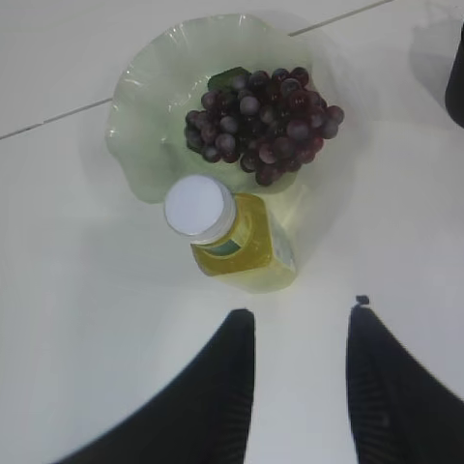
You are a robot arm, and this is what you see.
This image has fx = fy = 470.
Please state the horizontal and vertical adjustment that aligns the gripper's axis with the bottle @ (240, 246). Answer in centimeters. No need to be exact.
4 to the left / 6 down
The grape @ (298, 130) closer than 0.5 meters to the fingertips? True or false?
true
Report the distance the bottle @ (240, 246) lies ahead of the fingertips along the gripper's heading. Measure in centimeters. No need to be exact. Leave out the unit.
20
